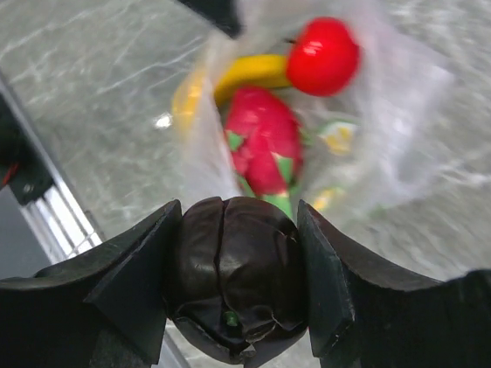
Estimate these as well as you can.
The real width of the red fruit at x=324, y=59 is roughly 6.7 centimeters.
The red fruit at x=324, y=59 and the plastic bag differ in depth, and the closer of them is the red fruit.
